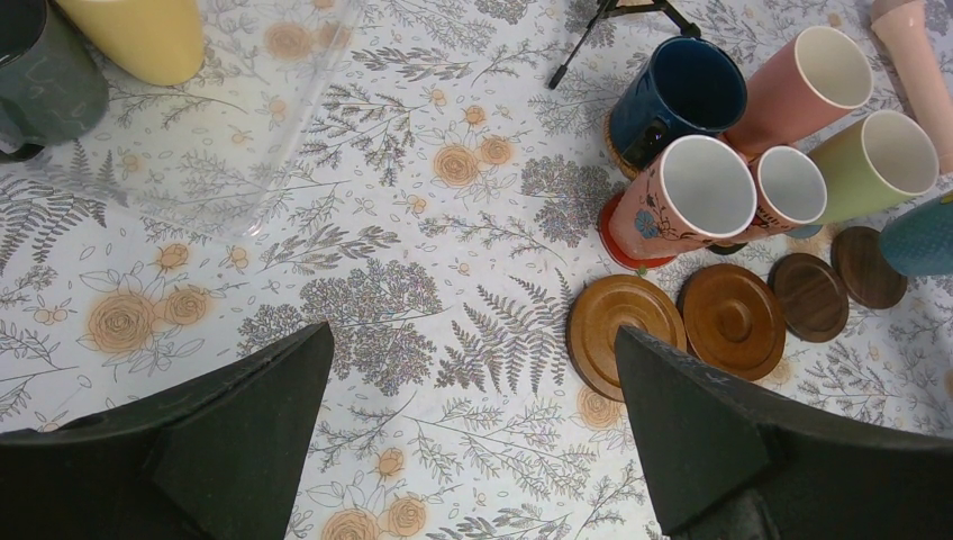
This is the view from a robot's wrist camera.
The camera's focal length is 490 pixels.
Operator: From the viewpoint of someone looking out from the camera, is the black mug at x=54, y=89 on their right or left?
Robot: left
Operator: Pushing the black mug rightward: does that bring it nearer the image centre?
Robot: yes
